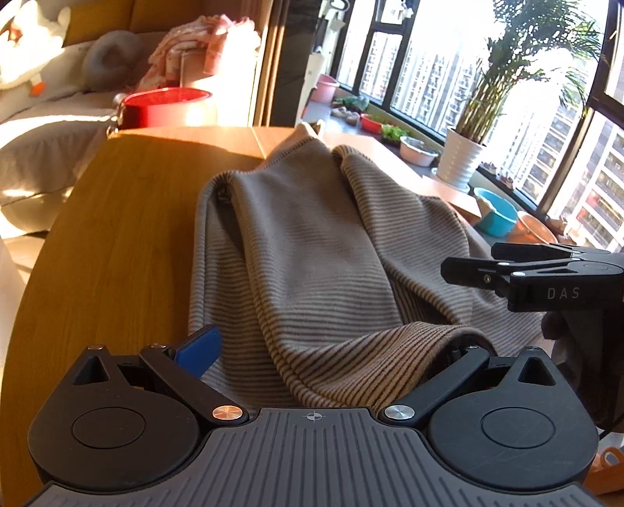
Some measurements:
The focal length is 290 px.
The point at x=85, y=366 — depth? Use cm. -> I'd say 7.0 cm.
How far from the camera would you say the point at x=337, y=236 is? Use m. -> Roughly 0.233 m from the viewpoint.
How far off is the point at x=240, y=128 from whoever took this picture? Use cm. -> 48.0 cm, roughly.
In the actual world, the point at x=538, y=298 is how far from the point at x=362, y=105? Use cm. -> It comes to 331.0 cm.
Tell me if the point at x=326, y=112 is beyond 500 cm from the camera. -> No.
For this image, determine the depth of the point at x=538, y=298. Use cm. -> It's about 11.6 cm away.
